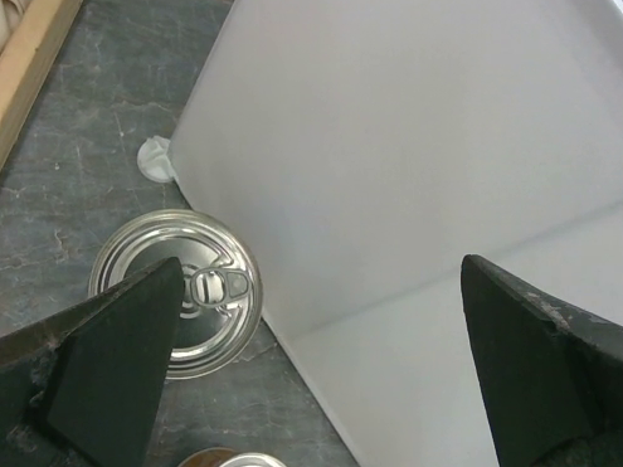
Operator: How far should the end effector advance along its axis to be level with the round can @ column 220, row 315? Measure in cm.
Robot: 3.6 centimeters.
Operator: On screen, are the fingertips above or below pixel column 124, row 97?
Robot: Below.
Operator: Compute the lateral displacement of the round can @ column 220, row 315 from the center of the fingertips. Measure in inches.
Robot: Left: 2.0 inches.
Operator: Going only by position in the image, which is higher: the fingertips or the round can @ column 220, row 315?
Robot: The fingertips.
